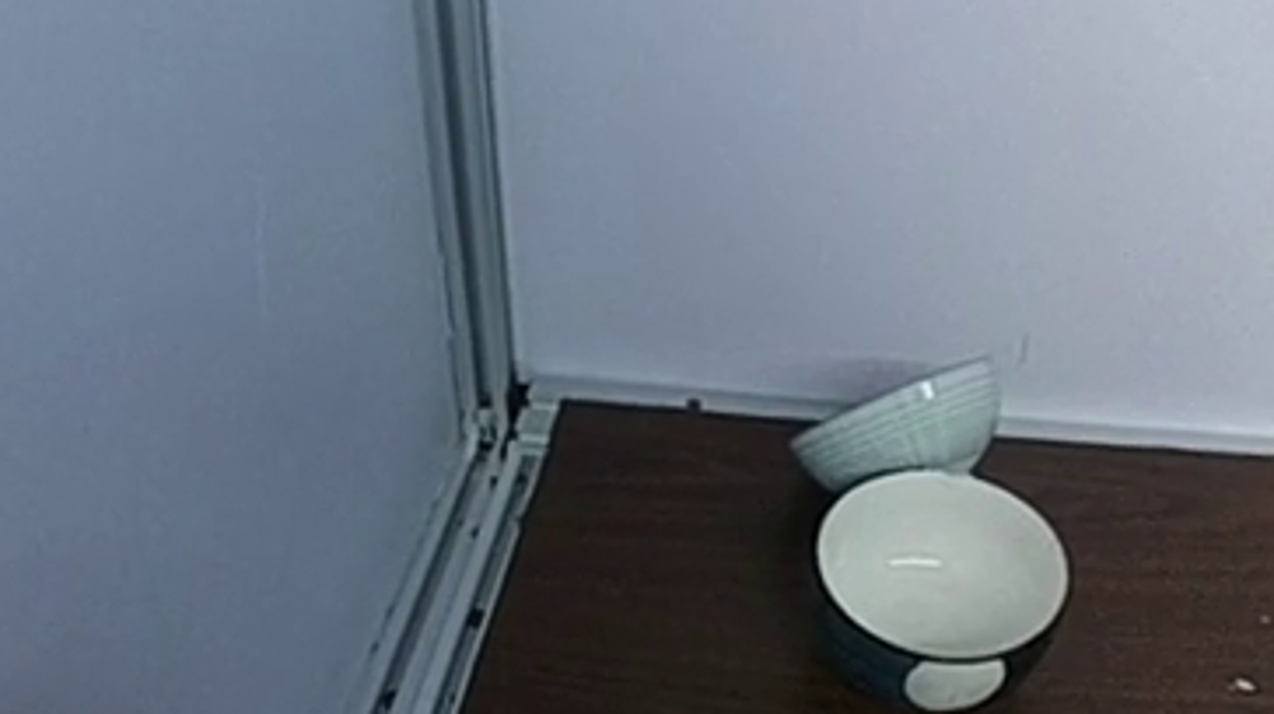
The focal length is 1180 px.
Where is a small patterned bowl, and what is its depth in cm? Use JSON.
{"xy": [932, 425], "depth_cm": 53.5}
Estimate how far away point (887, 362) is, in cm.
67.2
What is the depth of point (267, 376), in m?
0.436
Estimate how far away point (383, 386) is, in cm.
55.8
